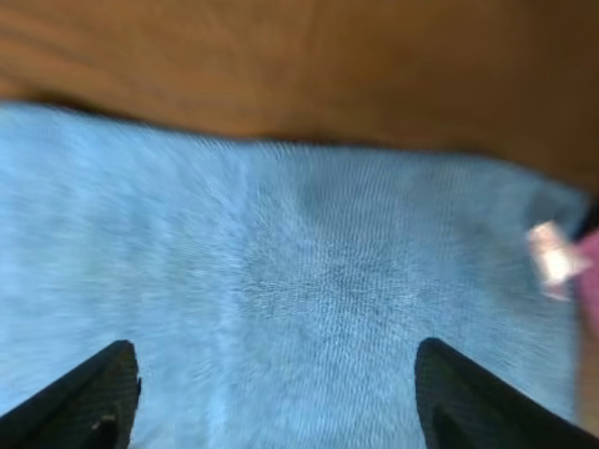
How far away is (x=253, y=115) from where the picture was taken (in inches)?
6.67

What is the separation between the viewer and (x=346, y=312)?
7.22 inches

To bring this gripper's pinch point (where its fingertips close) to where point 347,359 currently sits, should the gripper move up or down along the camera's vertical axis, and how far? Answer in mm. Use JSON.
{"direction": "down", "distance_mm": 27}

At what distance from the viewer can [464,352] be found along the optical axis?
188 millimetres

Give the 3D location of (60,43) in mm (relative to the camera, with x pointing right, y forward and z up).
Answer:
(-100, 161, 76)

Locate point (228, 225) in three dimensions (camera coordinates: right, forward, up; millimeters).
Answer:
(-31, 175, 0)

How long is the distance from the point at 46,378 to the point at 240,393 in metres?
0.092

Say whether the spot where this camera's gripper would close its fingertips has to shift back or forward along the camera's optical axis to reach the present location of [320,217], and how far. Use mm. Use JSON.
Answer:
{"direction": "forward", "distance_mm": 82}

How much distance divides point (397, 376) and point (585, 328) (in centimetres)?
8.6

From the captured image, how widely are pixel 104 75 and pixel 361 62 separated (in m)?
0.108

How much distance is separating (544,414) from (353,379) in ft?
0.435

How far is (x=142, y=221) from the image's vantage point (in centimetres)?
17.4

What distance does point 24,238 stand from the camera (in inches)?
6.79

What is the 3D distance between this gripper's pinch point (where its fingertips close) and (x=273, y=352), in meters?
0.093

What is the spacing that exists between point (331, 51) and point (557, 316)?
15.3 centimetres

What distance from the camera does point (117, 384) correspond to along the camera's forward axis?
81mm

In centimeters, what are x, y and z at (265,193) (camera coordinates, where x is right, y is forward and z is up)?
(-1.5, 17.4, 1.3)

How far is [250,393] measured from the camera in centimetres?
18.7

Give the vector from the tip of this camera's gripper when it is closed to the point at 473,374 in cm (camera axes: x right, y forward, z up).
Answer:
(3.9, -1.8, 0.7)

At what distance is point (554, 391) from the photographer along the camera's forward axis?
0.193 meters

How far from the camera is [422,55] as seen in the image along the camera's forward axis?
169mm

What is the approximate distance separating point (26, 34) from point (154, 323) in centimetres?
13.6
